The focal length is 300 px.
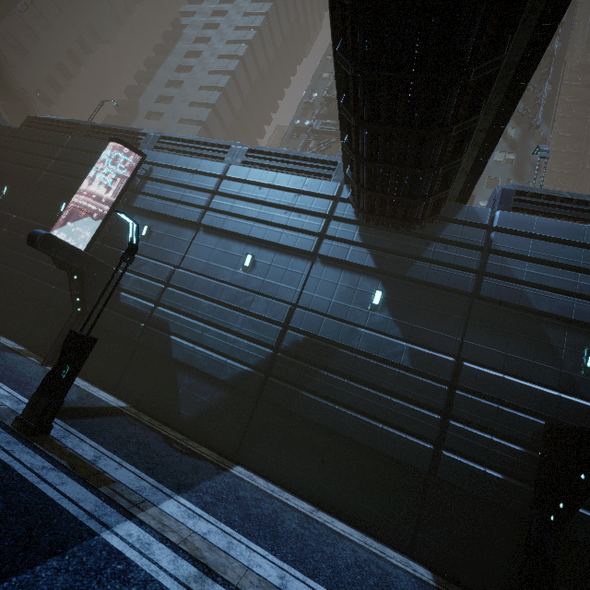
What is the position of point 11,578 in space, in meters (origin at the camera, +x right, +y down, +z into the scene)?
(-3.51, 3.51, 3.65)

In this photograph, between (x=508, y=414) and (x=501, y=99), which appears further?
(x=508, y=414)

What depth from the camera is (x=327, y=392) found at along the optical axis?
1023 cm

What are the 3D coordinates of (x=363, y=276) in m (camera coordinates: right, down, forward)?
(2.70, -0.74, 11.59)

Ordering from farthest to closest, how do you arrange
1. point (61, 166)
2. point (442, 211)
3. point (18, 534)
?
point (61, 166), point (442, 211), point (18, 534)

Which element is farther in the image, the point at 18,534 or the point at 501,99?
the point at 501,99

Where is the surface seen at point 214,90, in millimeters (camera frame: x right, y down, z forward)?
(-11040, -27947, 40375)

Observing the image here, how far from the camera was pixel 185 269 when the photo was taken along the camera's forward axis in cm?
1381

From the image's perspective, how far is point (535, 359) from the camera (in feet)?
30.9

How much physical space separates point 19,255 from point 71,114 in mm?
77199

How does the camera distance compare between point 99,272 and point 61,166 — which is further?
point 61,166

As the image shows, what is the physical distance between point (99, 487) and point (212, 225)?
10587 millimetres

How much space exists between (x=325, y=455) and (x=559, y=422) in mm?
6999

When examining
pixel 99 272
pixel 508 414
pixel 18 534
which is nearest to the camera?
pixel 18 534

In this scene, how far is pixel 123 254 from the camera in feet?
26.7

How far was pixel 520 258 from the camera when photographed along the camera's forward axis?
34.3 feet

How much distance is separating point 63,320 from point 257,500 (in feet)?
40.9

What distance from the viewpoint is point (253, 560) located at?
5719 millimetres

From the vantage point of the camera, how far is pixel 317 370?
1058cm

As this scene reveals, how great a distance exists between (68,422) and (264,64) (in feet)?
178

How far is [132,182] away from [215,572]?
17.1m

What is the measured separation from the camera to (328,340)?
1089cm

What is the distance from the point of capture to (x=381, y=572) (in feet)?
23.3
